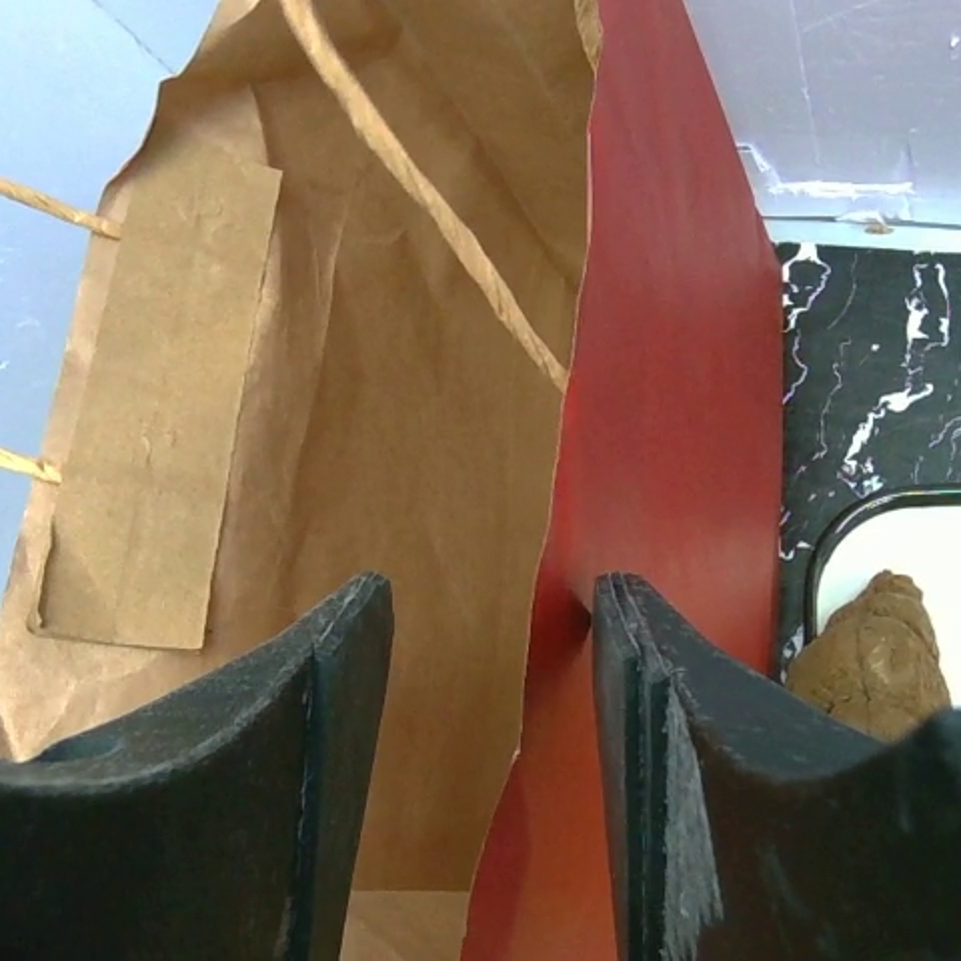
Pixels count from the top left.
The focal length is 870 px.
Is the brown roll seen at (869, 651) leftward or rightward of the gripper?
right
